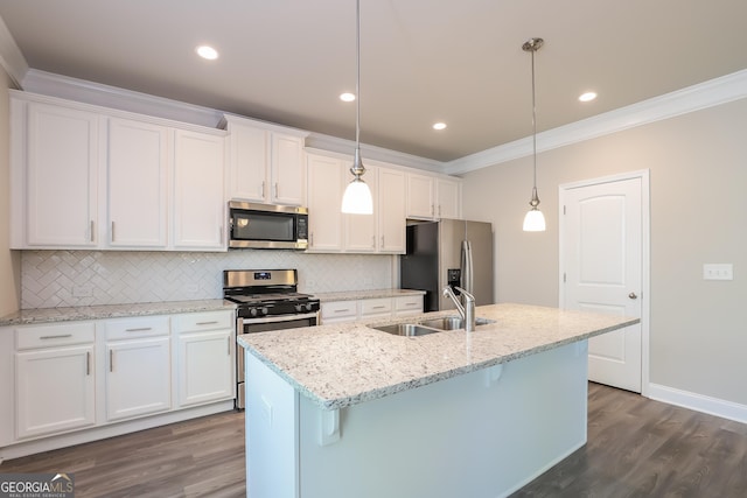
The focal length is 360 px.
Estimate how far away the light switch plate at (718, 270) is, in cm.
289.8
